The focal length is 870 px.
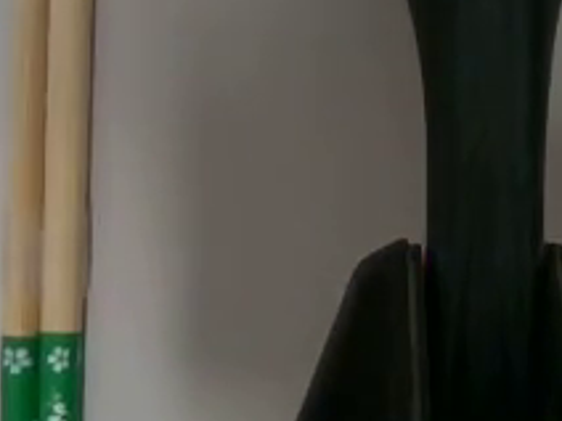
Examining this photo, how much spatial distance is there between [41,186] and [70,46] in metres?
0.026

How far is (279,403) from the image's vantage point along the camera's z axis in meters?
0.161

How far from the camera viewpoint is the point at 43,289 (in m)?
0.168

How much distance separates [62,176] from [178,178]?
0.069ft

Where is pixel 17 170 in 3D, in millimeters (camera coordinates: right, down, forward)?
(-48, -7, 172)

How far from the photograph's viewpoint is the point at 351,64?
16.3 centimetres

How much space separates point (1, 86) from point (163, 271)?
0.152ft

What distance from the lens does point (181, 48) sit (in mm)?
169

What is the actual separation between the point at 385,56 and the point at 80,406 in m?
0.086

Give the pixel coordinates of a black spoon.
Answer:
(483, 141)

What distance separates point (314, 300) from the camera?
16.1 cm

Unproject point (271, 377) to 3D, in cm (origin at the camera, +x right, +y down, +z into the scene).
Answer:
(-0.1, 3.1, 16.2)

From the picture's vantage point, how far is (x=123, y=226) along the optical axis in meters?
0.169

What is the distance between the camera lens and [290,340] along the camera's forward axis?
0.530 feet

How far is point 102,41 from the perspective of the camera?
172 mm
